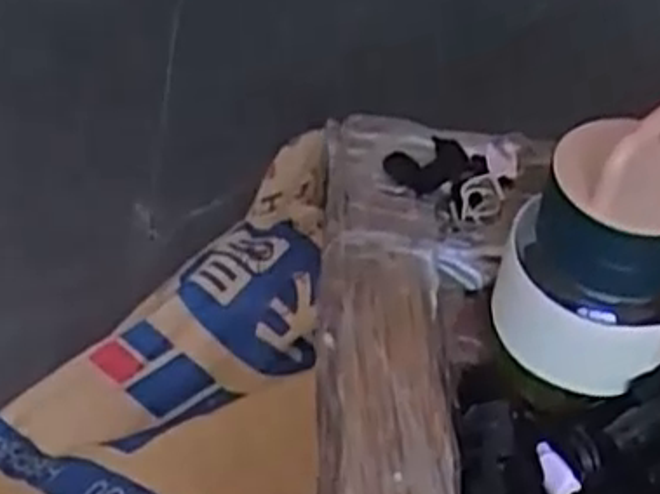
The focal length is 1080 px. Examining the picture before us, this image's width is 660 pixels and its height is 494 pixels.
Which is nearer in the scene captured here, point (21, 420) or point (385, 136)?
point (385, 136)

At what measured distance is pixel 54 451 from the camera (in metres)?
1.015

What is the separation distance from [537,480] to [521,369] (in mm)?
46

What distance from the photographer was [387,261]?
1.581 ft

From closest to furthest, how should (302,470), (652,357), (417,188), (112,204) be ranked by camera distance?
(652,357) → (417,188) → (302,470) → (112,204)

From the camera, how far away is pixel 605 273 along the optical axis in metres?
0.391

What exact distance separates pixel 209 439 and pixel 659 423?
64.2cm

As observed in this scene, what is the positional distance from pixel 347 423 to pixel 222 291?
0.674 m

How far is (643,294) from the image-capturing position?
0.396 m

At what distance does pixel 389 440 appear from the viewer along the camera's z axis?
40.8cm

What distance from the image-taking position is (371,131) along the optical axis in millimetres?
541

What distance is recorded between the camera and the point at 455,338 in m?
0.463

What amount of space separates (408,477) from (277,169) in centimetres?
105.8

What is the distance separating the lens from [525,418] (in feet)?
1.435

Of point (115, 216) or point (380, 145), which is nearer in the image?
point (380, 145)

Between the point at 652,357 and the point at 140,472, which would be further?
the point at 140,472

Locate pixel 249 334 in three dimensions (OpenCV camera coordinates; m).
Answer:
(-0.079, 0.087, 1.077)

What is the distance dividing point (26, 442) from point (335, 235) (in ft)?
2.055

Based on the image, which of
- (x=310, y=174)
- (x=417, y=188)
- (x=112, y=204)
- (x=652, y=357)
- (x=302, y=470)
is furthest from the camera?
(x=112, y=204)

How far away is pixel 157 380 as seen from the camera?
1.047 meters

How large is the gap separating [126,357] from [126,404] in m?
0.050

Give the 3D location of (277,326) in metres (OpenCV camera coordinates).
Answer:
(-0.052, 0.079, 1.078)

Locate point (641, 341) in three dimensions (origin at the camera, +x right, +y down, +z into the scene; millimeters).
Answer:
(116, 35, 401)
